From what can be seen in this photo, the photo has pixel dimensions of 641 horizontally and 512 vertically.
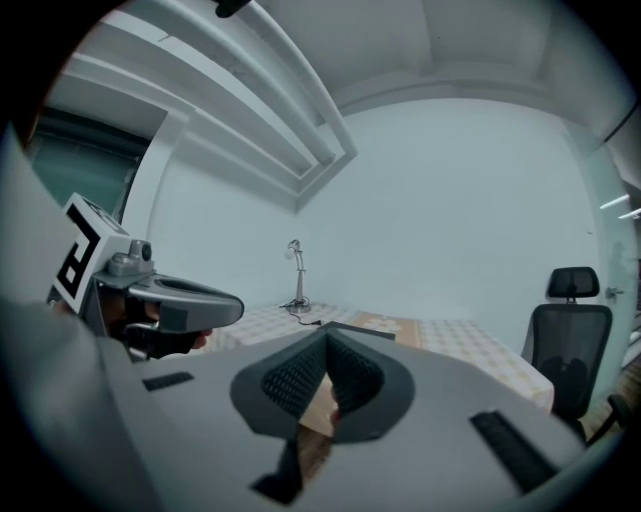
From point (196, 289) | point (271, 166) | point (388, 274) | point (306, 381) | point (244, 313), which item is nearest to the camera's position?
point (306, 381)

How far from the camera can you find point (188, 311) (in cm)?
8.9

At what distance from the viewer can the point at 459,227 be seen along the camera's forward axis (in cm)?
66.6

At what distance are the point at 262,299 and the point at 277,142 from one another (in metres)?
1.140

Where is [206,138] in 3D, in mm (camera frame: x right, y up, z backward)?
(-662, 652, -586)

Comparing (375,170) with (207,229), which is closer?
(207,229)

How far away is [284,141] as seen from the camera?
3.115 ft

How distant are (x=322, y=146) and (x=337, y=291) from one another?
105.3cm

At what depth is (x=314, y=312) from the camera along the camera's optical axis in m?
0.851

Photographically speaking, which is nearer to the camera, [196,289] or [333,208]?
[196,289]

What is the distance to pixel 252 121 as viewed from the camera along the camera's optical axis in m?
0.731

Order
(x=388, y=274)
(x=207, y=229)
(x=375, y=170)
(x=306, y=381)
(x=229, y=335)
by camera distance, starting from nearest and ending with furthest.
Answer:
(x=306, y=381)
(x=229, y=335)
(x=207, y=229)
(x=388, y=274)
(x=375, y=170)

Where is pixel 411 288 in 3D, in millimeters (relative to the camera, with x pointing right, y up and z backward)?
(482, -190, -767)

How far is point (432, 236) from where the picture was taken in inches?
29.09

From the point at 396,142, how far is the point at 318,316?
1.271 m

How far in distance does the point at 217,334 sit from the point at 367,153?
139.8cm

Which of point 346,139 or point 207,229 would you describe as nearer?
point 207,229

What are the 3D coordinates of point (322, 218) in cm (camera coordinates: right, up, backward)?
(-2.3, 27.0, -110.0)

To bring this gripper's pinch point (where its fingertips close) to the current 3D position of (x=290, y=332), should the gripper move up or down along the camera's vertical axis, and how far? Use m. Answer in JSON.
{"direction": "down", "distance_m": 0.264}

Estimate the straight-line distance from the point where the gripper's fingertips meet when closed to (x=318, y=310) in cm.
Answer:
84.6

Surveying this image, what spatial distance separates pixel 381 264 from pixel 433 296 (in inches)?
13.64

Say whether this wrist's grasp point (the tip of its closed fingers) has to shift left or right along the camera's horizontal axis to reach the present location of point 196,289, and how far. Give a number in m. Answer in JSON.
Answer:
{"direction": "left", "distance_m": 0.133}

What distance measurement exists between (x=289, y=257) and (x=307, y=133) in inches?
32.78

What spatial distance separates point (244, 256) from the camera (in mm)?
844

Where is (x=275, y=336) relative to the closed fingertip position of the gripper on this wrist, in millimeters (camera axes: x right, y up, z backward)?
(-179, -258, -409)

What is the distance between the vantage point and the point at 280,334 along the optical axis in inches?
21.02

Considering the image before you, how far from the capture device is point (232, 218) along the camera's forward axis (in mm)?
778
